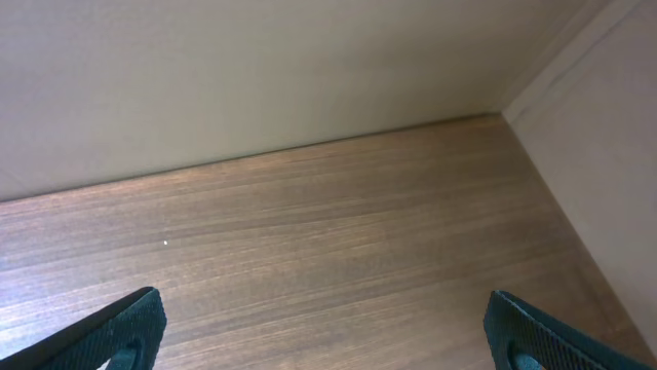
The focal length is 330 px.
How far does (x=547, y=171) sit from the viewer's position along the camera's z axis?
57.1 centimetres

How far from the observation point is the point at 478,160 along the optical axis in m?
0.577

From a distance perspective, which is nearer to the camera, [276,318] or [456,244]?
[276,318]

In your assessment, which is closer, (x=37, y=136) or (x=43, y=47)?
(x=43, y=47)

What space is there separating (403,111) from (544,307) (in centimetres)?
35.4

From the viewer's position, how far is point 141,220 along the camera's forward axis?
1.480ft

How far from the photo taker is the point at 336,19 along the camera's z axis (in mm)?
340

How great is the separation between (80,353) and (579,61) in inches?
25.18

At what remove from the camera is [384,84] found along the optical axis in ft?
1.507

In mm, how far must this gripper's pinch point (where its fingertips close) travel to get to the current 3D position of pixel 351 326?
365

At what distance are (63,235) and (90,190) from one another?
6.8 cm

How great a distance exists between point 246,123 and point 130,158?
6.31 inches

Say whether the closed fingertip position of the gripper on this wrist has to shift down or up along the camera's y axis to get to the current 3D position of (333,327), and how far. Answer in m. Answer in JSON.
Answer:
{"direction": "down", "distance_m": 0.148}

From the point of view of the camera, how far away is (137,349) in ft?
0.271

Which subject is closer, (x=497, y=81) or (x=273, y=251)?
(x=273, y=251)

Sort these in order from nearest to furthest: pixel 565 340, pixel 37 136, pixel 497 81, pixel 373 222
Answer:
pixel 565 340
pixel 37 136
pixel 373 222
pixel 497 81

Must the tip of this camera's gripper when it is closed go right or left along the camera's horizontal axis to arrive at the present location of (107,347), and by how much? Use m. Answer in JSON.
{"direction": "left", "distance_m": 0.047}

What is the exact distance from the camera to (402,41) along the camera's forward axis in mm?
397

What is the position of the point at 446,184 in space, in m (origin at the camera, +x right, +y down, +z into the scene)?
(0.198, 0.001, 0.545)

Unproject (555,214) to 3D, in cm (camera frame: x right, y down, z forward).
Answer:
(38.3, 5.1, 54.9)

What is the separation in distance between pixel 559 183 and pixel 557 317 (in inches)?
8.51

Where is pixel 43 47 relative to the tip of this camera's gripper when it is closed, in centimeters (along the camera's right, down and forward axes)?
(-23.7, -14.9, 18.2)

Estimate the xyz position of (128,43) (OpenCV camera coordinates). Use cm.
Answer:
(-17.6, -12.5, 29.6)

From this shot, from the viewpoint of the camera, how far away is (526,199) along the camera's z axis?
554 mm

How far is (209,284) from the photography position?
42.6 cm

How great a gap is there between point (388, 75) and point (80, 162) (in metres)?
0.413

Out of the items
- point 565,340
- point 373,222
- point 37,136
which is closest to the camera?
point 565,340
